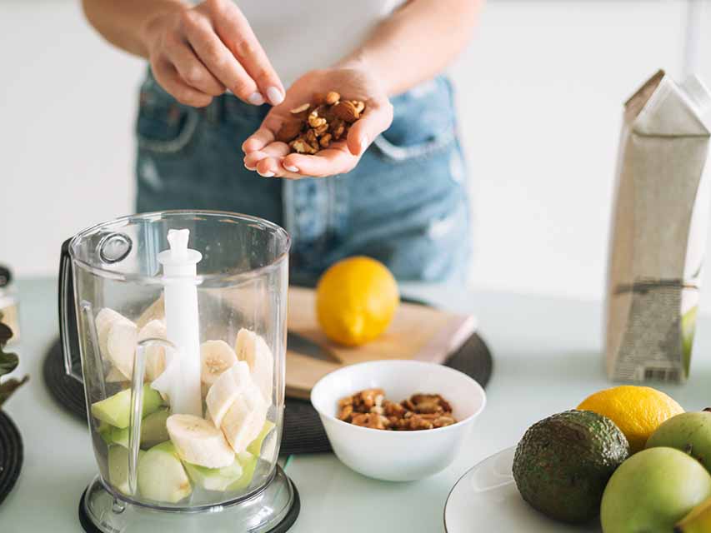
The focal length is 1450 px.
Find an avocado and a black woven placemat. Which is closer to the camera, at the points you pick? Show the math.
Avocado: at (568, 464), depth ~ 90.9 cm
Black woven placemat: at (293, 413), depth ~ 113.6 cm
Depths: 90.9 < 113.6
Answer: avocado
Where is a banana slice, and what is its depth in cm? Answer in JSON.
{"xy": [257, 360], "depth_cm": 96.2}
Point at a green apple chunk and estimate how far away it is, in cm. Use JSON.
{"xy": [124, 406], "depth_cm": 95.4}
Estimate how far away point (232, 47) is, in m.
1.19
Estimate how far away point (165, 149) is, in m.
1.57
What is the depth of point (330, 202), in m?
1.48
